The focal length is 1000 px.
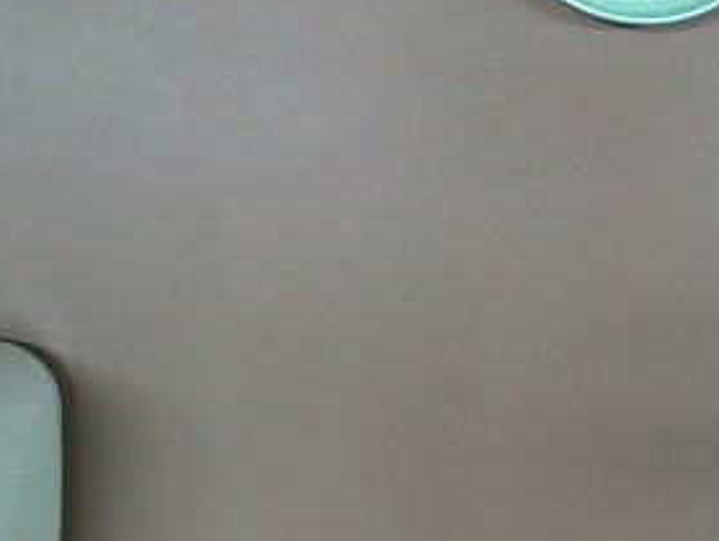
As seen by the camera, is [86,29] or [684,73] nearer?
[684,73]

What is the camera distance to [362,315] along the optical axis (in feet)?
2.16

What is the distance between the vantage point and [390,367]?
25.92 inches

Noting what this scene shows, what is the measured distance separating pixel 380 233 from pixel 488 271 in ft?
0.24

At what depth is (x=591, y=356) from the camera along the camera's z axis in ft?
2.11

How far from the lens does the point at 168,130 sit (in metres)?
0.66

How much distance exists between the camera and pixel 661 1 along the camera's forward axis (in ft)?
1.98

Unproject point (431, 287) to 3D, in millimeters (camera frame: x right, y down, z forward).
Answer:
(48, 11, 650)

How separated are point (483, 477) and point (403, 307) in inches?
4.93

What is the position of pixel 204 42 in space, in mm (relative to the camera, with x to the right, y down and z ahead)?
(-96, -145, 652)

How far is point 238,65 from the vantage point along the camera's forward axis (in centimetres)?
65.1

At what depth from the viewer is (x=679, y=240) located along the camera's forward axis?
0.63m

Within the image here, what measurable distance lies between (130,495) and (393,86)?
1.055ft

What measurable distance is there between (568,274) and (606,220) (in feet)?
0.14

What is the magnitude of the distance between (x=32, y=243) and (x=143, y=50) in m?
0.14

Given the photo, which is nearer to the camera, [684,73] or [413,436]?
[684,73]

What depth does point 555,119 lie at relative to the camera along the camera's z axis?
631 millimetres

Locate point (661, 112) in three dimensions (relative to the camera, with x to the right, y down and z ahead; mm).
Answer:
(194, -102, 623)

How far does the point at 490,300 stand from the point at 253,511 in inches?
8.34

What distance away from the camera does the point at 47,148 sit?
2.199 feet
